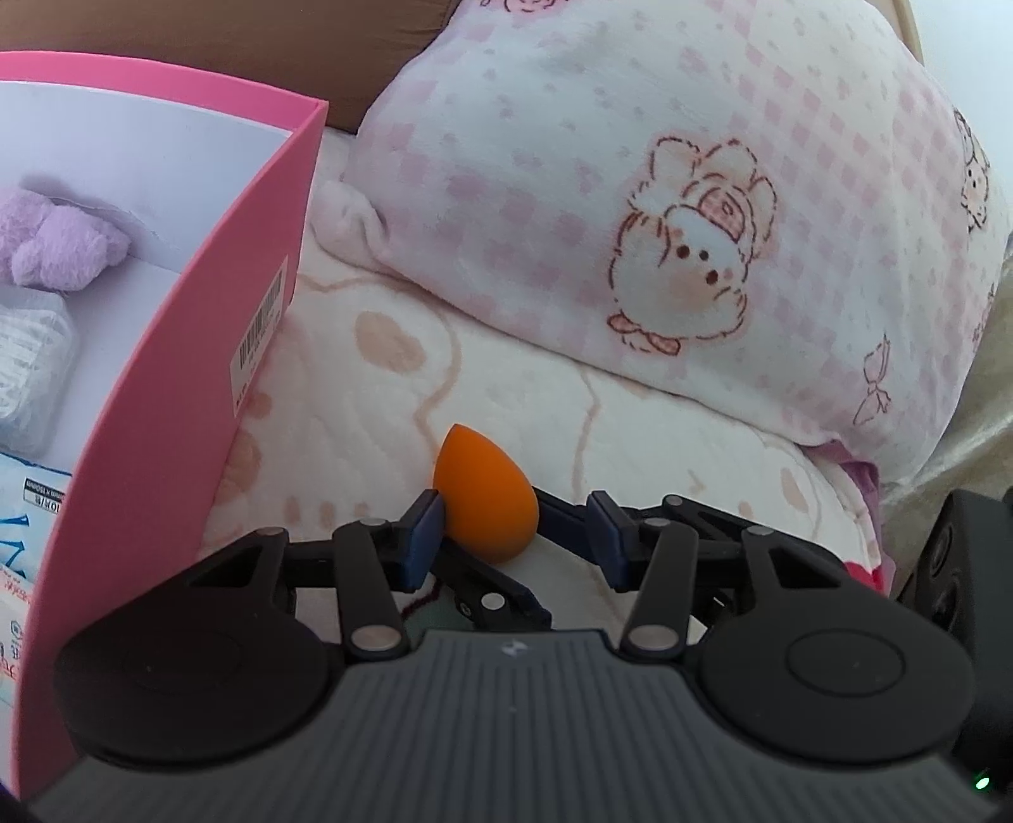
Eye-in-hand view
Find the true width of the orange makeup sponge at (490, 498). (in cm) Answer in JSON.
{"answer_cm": 4.2}
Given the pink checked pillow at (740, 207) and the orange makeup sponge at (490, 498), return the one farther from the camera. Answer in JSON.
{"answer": "pink checked pillow"}
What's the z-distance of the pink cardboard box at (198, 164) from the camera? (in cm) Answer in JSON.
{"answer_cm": 13.3}
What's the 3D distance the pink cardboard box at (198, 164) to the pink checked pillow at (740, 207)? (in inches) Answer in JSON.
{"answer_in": 10.7}
